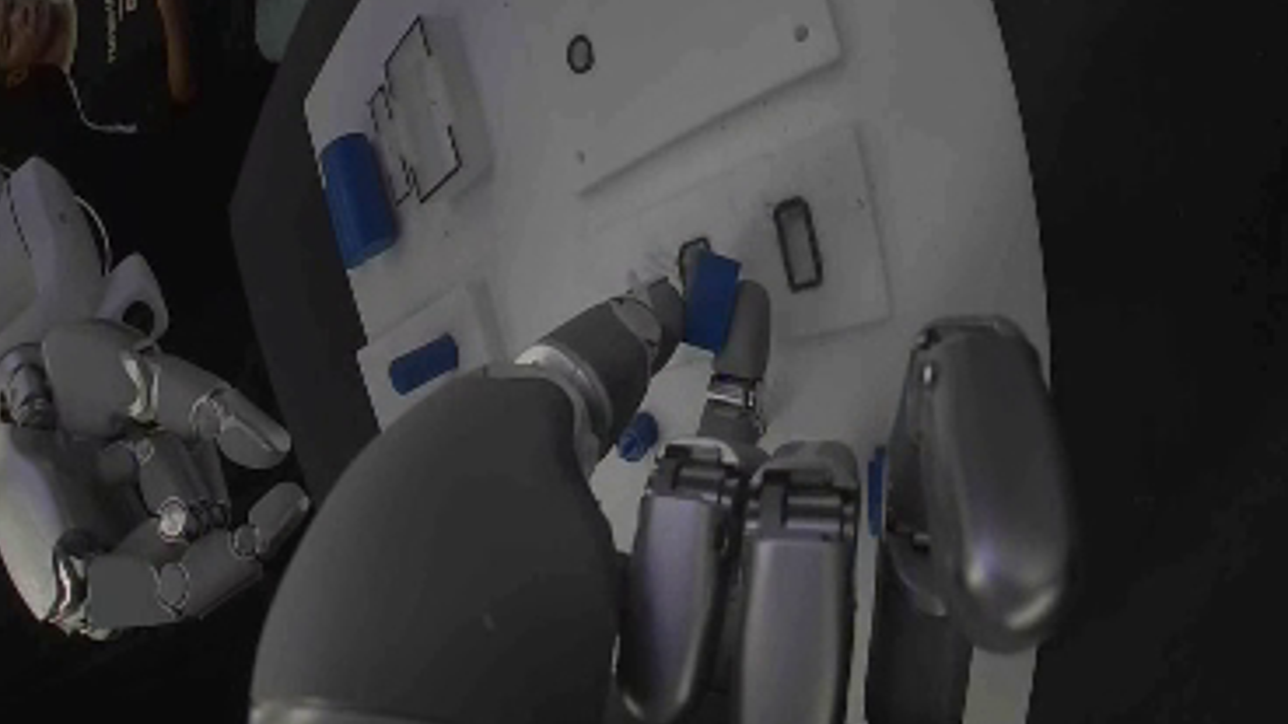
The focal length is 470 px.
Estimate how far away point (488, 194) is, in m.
0.220
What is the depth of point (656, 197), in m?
0.173
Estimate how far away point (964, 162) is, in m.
0.112
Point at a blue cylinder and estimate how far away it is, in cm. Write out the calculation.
Position in the image: (358, 204)
Edges: (343, 139), (373, 258)
Span in the image = sqrt((373 - 343)^2 + (258 - 139)^2) = 123 px
Actual span: about 6.0 cm
Distance = focal length * actual span / span in the image = 470 * 6.0 / 123 = 22.9 cm
